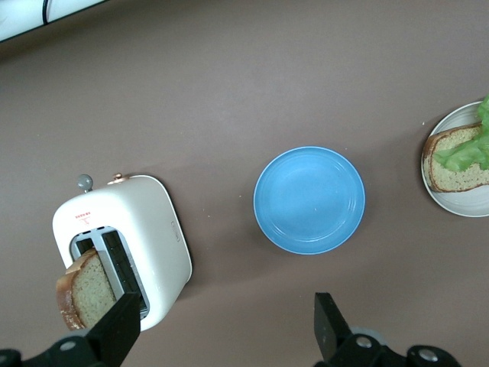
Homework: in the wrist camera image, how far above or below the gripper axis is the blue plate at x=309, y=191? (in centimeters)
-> up by 2.0 centimeters
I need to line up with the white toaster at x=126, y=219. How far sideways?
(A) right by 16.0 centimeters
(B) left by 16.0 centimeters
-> B
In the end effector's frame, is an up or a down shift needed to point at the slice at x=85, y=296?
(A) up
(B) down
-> B
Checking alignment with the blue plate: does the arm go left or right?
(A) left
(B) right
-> B
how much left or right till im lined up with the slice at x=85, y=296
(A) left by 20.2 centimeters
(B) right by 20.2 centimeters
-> A
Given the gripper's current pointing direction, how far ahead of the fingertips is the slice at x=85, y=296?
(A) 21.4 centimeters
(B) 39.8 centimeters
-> A
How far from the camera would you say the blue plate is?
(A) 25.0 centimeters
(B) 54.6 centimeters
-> B
